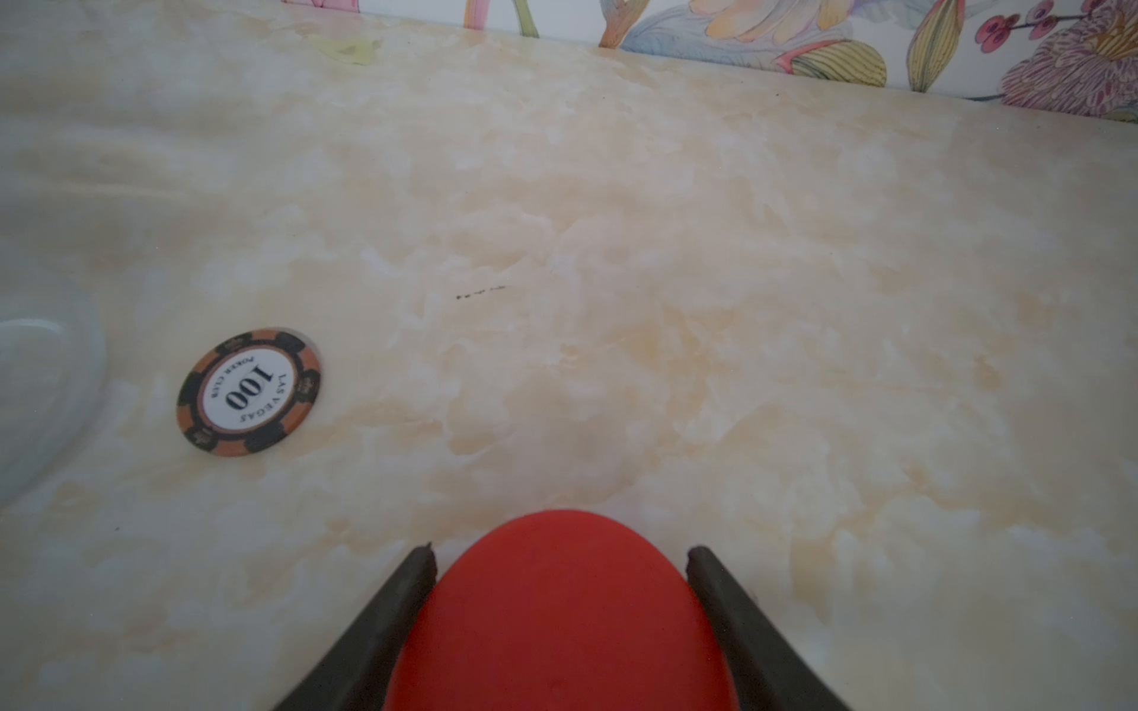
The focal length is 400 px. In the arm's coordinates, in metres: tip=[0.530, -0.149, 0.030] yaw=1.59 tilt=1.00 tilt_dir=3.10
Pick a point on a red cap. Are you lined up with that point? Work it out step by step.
Red cap: at (559, 616)
Where the gripper would land if lowered vertically: (563, 572)
Offset right in the picture ~ -0.002 m
Offset up in the picture ~ -0.008 m
Picture right, in the arm's axes = (cos(yaw), sin(yaw)) = (cos(1.59), sin(1.59)) = (-0.019, 1.000)
Picture up, in the arm's axes = (-sin(yaw), cos(yaw)) = (-1.000, -0.019)
Move = offset right * picture right + offset up * picture up = -0.002 * (-0.019, 1.000) + (-0.008) * (-1.000, -0.019) = (0.008, -0.002) m
Goal = tip + move = (0.530, -0.149) + (0.008, -0.002) = (0.538, -0.151) m
Length of the move = sqrt(0.008**2 + (-0.002)**2) = 0.008 m
Lined up (within 0.02 m)? 0.008 < 0.02, so yes
